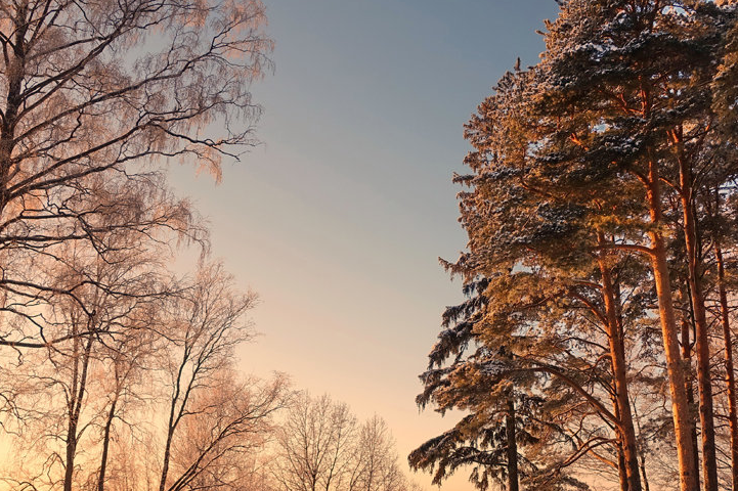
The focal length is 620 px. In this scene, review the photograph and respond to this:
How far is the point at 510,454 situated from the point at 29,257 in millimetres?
17743

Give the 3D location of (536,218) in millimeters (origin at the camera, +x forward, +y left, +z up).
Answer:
(14086, -3887, 595)

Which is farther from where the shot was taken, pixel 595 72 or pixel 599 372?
pixel 599 372

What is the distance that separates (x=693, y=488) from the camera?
11.2 m

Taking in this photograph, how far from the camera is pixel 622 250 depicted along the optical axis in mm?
13112

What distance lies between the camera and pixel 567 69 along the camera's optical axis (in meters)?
13.0

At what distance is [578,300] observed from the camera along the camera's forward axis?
17084mm

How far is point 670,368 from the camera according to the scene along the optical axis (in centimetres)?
1191

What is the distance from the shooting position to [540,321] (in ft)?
56.8

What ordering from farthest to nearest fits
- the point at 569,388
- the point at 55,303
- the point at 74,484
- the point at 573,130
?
the point at 74,484 → the point at 569,388 → the point at 573,130 → the point at 55,303

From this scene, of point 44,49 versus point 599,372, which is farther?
point 599,372

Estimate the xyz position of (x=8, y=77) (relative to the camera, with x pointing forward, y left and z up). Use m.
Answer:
(12.41, 6.70, 3.10)

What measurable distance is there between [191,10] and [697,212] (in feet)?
46.7

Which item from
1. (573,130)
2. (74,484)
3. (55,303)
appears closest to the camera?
(55,303)

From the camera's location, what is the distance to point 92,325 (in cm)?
1172

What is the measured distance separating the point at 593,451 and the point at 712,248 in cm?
662

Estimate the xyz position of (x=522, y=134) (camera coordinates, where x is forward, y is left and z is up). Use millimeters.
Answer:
(15316, -3831, 2708)

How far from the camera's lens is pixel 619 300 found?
17331 mm

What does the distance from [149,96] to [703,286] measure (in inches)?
548

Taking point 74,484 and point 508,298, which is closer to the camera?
point 508,298

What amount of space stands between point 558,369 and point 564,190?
18.1 ft

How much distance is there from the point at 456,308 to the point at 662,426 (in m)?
9.51

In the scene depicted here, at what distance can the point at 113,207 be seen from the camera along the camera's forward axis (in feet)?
40.1
